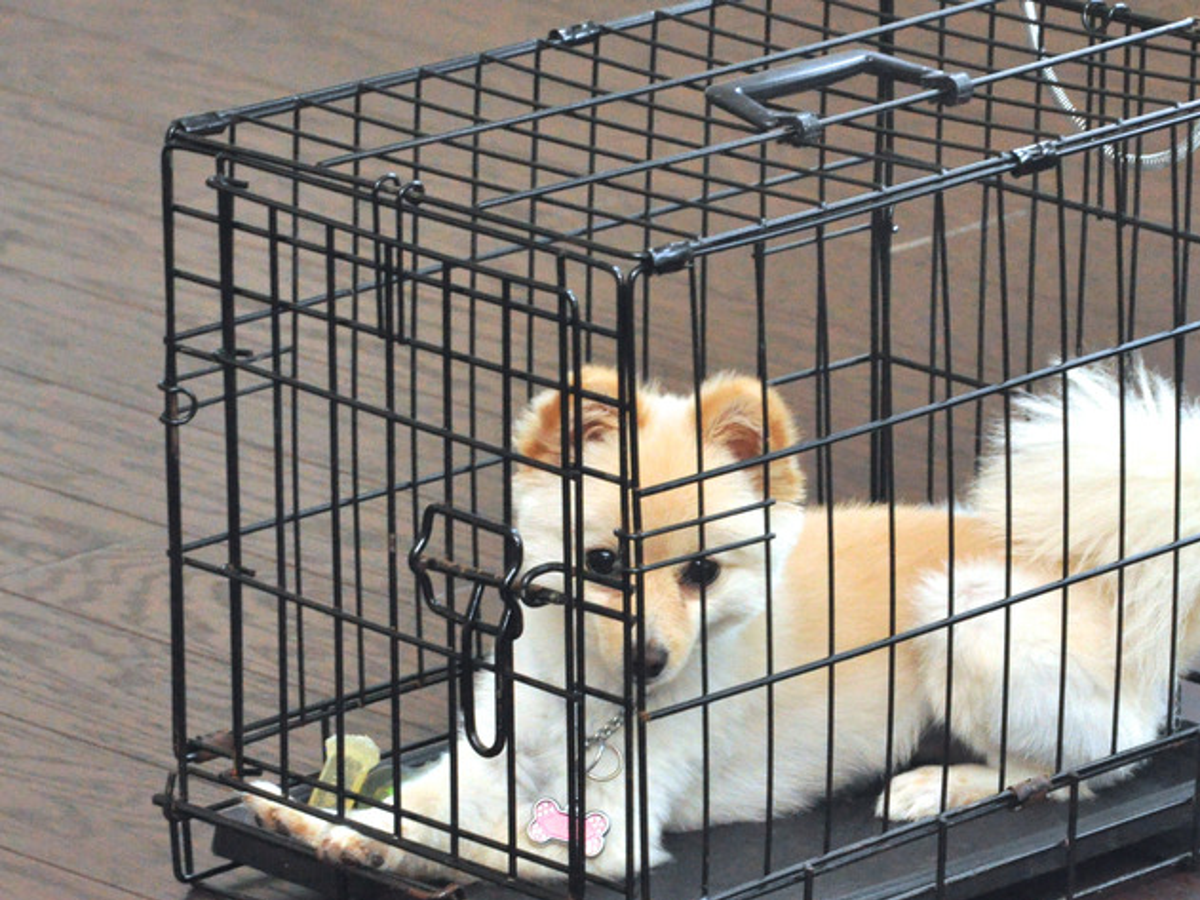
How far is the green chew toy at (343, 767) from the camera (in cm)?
322.2
